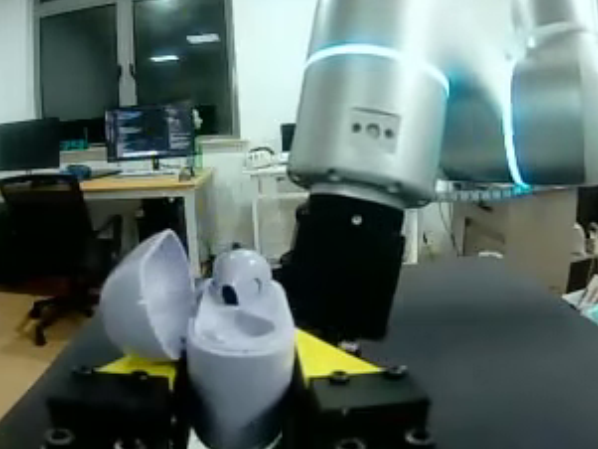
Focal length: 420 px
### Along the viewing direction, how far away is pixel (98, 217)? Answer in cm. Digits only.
225.5

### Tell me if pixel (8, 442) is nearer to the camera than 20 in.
Yes

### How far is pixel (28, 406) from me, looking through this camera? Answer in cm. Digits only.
33.2

